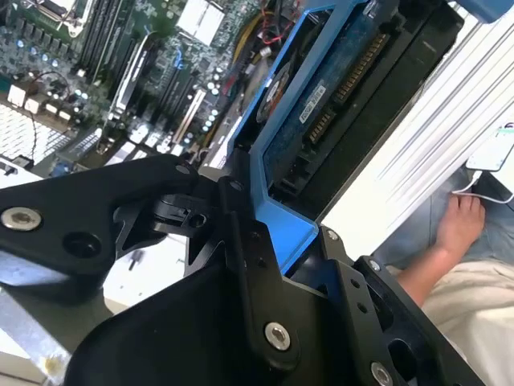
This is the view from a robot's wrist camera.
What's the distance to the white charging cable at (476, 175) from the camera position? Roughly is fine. 63 cm.
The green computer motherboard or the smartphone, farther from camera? The smartphone.
